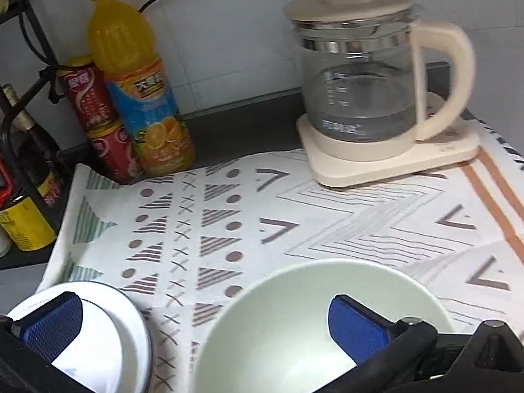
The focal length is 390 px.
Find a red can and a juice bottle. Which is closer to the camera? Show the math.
Red can: pixel (85, 88), depth ≈ 49.0 cm
Juice bottle: pixel (119, 34), depth ≈ 42.2 cm
Depths: 42.2 < 49.0
Answer: juice bottle
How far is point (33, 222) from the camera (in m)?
0.449
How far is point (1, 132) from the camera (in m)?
0.377
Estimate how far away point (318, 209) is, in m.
0.411
